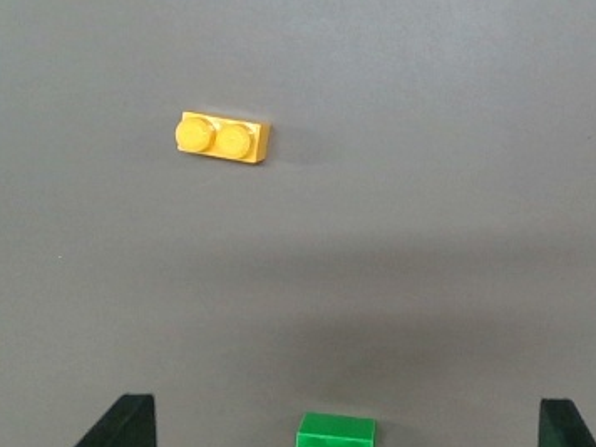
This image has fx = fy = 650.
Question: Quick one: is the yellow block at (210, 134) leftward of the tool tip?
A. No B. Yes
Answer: B. Yes

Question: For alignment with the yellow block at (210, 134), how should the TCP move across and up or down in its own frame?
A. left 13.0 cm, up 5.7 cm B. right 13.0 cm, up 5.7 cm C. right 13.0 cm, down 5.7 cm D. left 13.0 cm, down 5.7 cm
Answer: A. left 13.0 cm, up 5.7 cm

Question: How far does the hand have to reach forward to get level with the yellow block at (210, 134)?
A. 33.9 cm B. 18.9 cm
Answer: A. 33.9 cm

